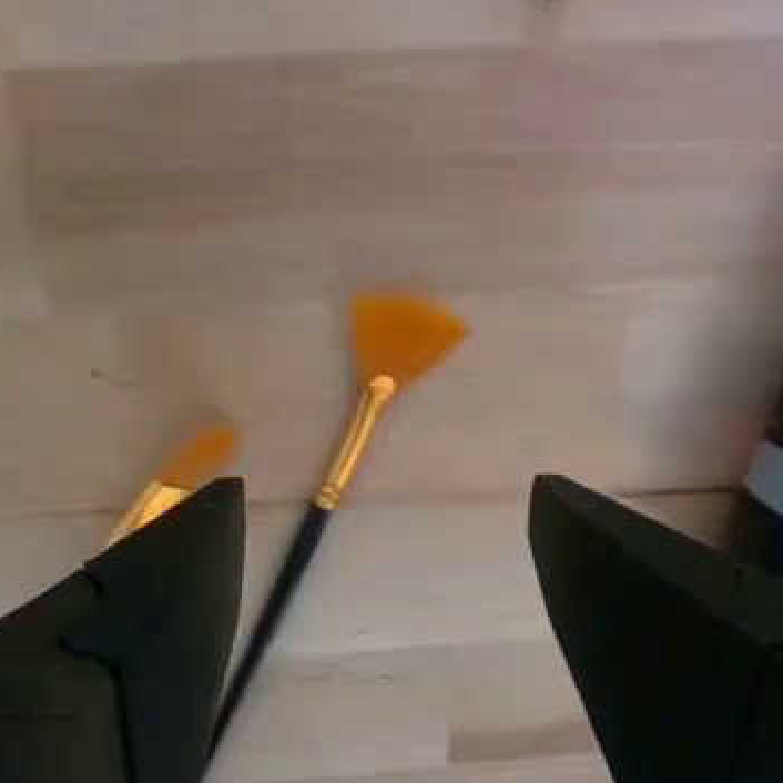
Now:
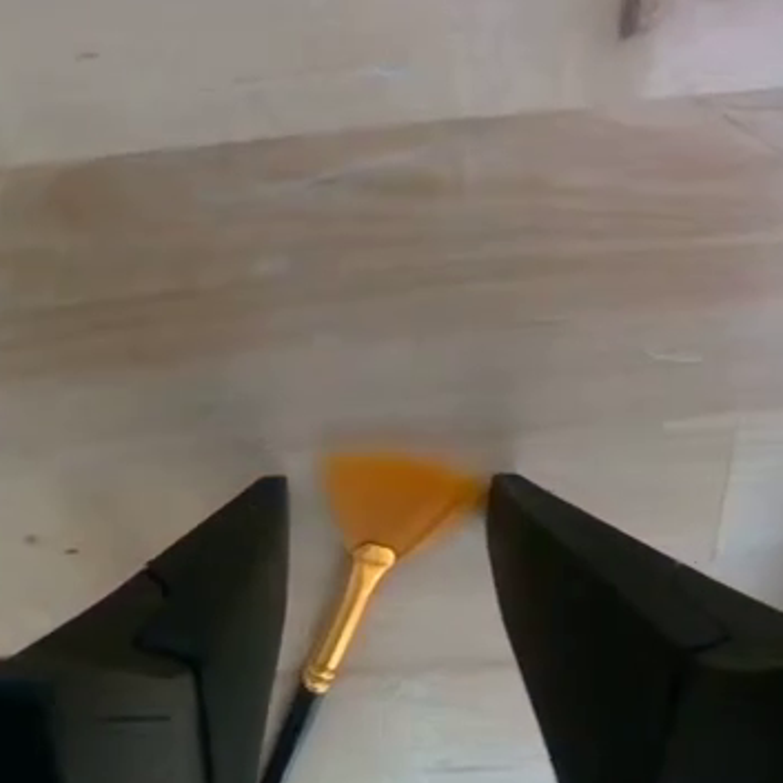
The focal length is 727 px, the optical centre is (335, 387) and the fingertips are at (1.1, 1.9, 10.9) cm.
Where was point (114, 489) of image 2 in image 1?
[169, 329]
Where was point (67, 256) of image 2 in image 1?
[156, 134]
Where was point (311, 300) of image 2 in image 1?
[333, 176]
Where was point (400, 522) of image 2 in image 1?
[403, 356]
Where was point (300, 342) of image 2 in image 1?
[324, 208]
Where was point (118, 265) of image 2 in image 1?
[193, 143]
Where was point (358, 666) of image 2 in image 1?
[360, 488]
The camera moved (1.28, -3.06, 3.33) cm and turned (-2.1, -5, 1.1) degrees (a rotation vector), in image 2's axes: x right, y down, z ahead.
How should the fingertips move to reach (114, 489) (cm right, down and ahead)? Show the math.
In image 1: (169, 329)
Lens distortion: small
With the camera's turn undone = (169, 329) rotated by (2.1, 5, -1.1) degrees = (233, 306)
Shift in y = 306 - 489 = -183 px
Pixels from centre = 306 - 387 = -81 px
Depth = (focal length * move down - pixels from centre * move ahead) / shift = (727 * (-3.06) - (-81) * 3.33) / (-183) = (-2224.62 - (-269.73)) / (-183) = -1954.89 / (-183) = 10.7 cm
Right of the camera = (x - centre x) * depth / focal length = (114 - 335) * 10.7 / 727 = -3.3 cm
Down from the camera = (y - centre y) * depth / focal length = (489 - 387) * 10.7 / 727 = 1.5 cm
From the fingertips = (right, down, depth) - fingertips = (-3.3, 1.5, 10.7) - (1.1, 1.9, 10.9) = (-4.4, -0.4, -0.2) cm
Would the fingertips close on that exact spot? maybe
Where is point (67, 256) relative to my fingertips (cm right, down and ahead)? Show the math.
In image 1: (156, 134)
Lens distortion: small
With the camera's turn undone = (156, 134) rotated by (2.1, 5, -1.1) degrees = (215, 111)
Shift in x = 215 - 67 = 148 px
Pixels from centre = 215 - 335 = -120 px
Depth = (focal length * move right - pixels from centre * move ahead) / shift = (727 * 1.28 - (-120) * 3.33) / 148 = (930.56 - (-399.6)) / 148 = 1330.16 / 148 = 9.0 cm
Right of the camera = (x - centre x) * depth / focal length = (67 - 335) * 9.0 / 727 = -3.3 cm
Down from the camera = (y - centre y) * depth / focal length = (256 - 387) * 9.0 / 727 = -1.6 cm
From the fingertips = (right, down, depth) - fingertips = (-3.3, -1.6, 9.0) - (1.1, 1.9, 10.9) = (-4.4, -3.5, -1.9) cm
Would the fingertips close on that exact spot? no
